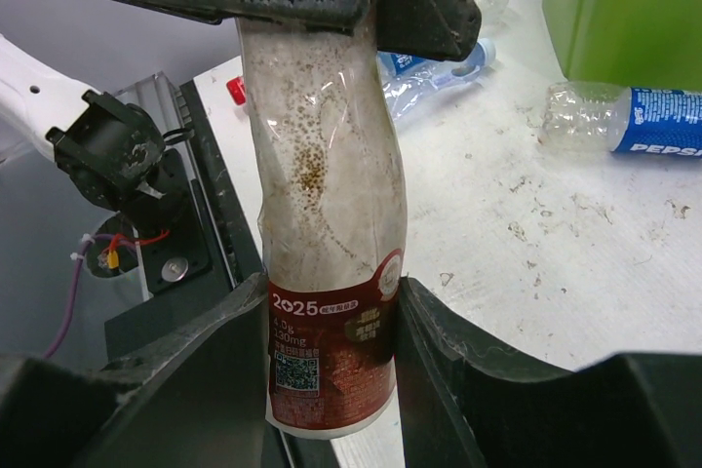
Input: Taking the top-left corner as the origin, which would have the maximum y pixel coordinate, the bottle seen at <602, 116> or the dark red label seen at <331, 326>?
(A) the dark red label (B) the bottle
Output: A
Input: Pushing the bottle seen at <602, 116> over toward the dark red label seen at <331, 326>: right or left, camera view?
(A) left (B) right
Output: A
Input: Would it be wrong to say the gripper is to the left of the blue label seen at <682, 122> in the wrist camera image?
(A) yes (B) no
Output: B
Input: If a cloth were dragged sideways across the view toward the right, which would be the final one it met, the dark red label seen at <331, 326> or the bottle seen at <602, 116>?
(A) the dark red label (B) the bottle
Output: B
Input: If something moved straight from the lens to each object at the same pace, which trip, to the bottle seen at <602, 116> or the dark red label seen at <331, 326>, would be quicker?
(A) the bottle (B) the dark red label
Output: B
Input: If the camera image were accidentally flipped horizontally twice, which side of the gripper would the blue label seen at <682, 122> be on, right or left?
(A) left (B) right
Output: B
